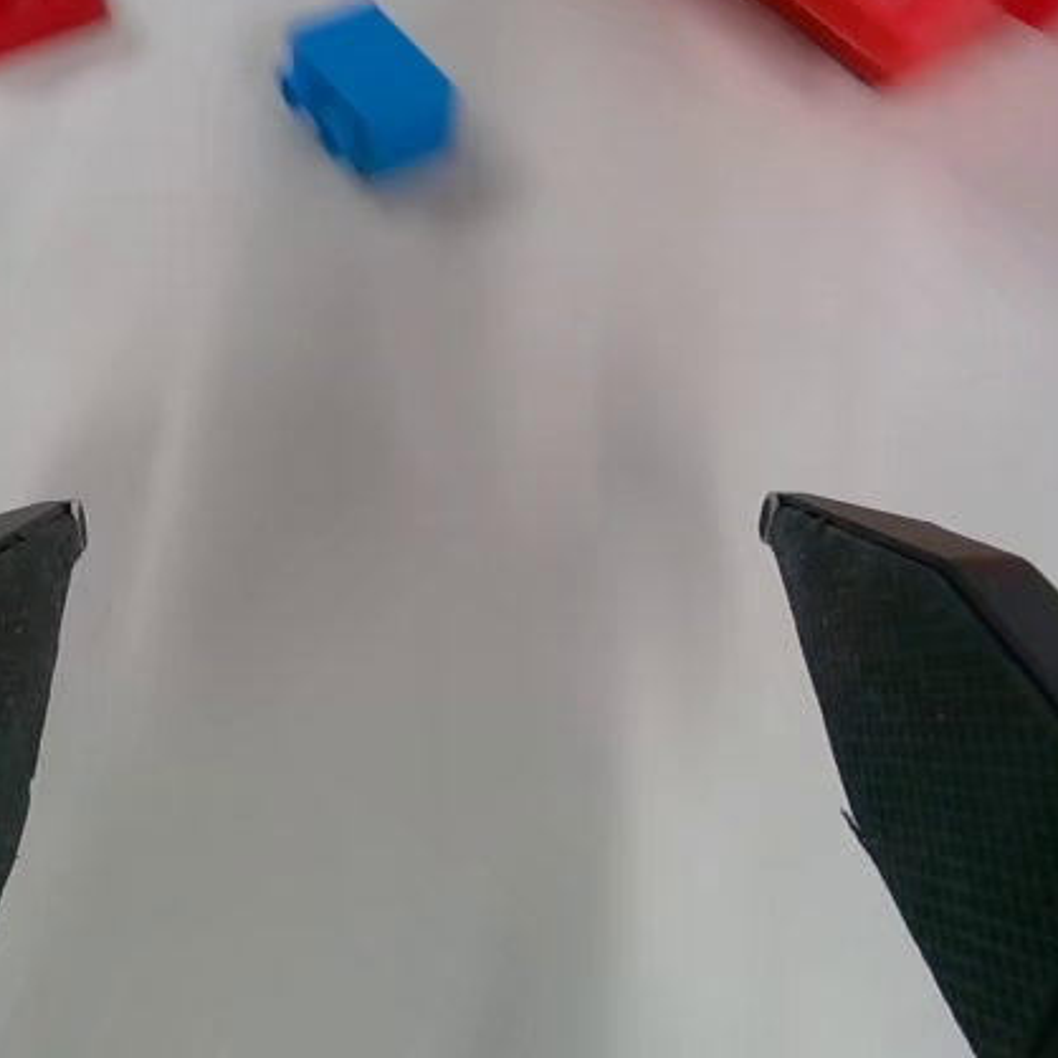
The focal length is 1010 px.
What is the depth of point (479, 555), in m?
0.16
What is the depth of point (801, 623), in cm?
9.7
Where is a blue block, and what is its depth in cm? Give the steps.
Position in the image: (380, 102)
Opposite edges: (298, 25), (429, 155)
Apparent size = √((429 − 298)² + (155 − 25)²) = 185 px
Physical size ≈ 3.7 cm
Distance from the camera = focal length × physical size / apparent size = 1010 × 3.7 / 185 = 20.2 cm
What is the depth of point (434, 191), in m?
0.20
